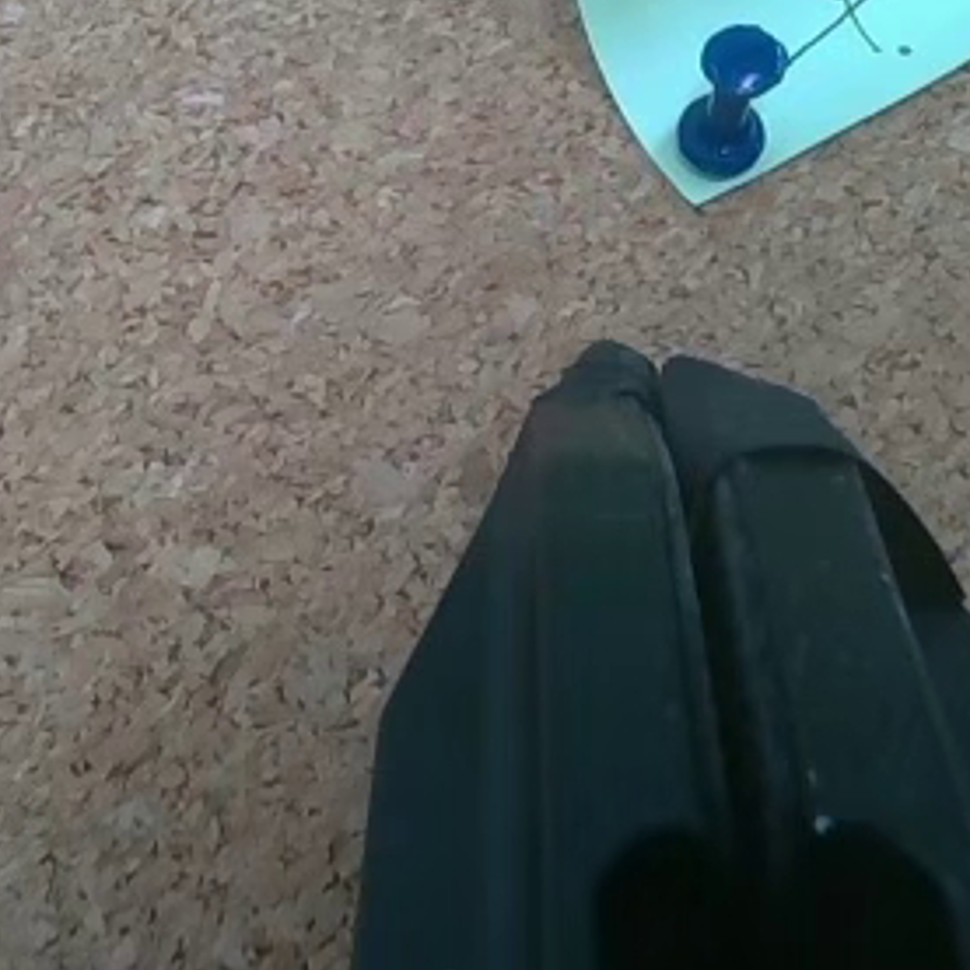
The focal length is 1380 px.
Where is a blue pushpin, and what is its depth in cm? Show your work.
Pixel: (719, 134)
Edge pixels: (709, 177), (753, 25)
Span in pixels = sqrt((753 - 709)^2 + (177 - 25)^2) = 158 px
Real span ≈ 1.4 cm
Distance from the camera = focal length * real span / span in pixels = 1380 * 1.4 / 158 = 12.2 cm
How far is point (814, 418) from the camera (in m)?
0.089
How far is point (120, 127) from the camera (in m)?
0.124
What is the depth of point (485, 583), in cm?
7.4
